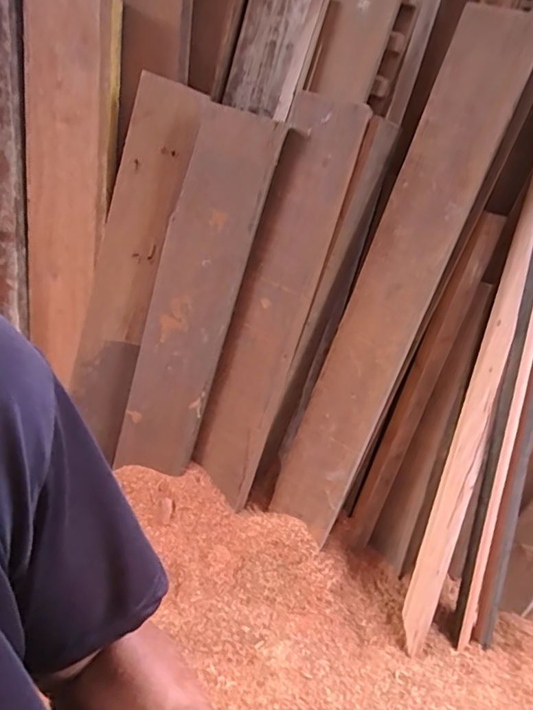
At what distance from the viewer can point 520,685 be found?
778 millimetres

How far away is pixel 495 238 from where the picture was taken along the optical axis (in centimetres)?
75.3

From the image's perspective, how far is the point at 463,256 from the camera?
0.741 meters

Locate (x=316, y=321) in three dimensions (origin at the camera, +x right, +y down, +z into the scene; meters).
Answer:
(0.083, -0.055, 0.830)

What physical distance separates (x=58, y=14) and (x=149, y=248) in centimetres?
35.3

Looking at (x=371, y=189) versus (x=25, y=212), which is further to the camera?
(x=25, y=212)

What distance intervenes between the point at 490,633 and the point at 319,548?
12.49 inches

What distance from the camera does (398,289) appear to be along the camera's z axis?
725 mm

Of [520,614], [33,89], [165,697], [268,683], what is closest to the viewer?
[165,697]

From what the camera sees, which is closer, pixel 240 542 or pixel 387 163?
pixel 387 163

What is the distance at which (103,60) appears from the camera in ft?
2.453

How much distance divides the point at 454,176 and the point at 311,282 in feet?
0.799

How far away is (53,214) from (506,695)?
1.028 meters

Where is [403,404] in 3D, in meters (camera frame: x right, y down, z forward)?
(0.233, 0.083, 0.856)

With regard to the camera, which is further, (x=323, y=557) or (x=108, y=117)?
(x=323, y=557)

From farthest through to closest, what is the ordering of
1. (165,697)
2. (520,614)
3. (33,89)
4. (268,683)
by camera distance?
(520,614) → (33,89) → (268,683) → (165,697)

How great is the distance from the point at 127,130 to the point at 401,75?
418 mm

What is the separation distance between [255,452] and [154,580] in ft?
1.683

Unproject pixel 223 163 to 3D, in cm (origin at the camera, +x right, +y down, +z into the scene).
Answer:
(-6.5, -28.9, 75.8)

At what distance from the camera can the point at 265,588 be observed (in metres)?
0.821

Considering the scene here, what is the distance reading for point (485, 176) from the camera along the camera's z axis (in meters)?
0.678

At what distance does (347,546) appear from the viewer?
0.922 meters

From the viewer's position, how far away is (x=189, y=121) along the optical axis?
75.9 cm
